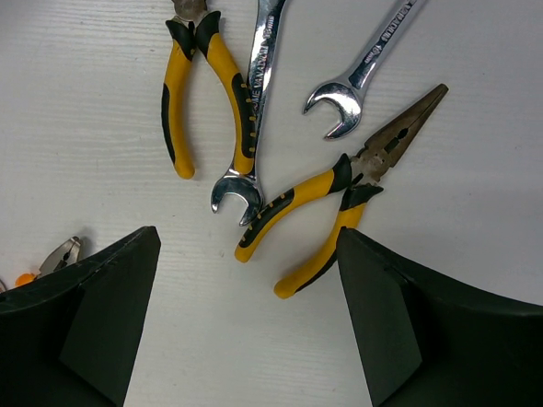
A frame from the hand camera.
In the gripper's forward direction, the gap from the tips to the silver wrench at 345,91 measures 0.104 m.
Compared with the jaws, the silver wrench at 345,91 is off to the right.
